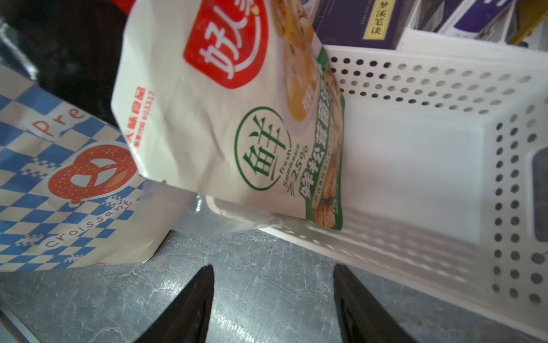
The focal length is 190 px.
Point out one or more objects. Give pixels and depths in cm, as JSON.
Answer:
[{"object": "white-and-green packet", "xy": [237, 119], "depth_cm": 9.7}, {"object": "bag", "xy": [59, 183], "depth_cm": 11.6}]

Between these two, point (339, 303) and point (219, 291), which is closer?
point (339, 303)

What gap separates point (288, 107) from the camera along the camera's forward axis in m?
0.128

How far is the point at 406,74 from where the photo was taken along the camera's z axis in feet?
0.721

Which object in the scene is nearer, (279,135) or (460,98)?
(279,135)

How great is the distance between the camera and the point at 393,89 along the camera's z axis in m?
0.244

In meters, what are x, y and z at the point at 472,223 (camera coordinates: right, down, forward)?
(0.224, 0.057, 0.212)

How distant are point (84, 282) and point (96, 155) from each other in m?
0.291

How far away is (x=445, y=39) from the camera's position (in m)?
0.193

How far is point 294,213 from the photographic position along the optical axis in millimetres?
138

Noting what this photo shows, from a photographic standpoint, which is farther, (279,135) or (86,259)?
(86,259)

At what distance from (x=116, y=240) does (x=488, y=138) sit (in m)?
0.423

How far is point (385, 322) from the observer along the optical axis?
61 millimetres

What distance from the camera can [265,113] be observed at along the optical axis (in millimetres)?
111

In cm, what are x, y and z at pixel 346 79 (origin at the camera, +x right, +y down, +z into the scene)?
(10.1, -11.0, 25.4)

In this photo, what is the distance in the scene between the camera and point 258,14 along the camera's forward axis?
0.347ft

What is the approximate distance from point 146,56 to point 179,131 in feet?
0.090

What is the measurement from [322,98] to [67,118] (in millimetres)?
170
